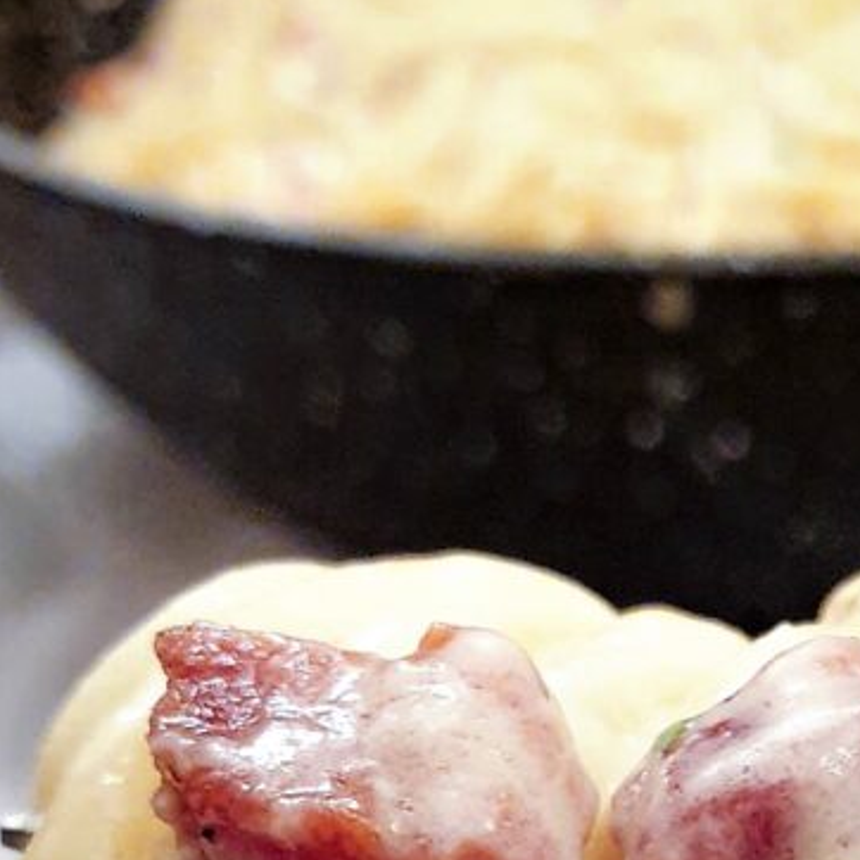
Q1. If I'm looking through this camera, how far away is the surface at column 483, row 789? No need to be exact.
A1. 16 cm

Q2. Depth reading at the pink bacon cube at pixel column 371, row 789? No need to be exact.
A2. 16 cm

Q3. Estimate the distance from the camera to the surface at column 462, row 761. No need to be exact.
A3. 16 cm

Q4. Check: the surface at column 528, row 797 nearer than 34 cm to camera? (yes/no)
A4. yes

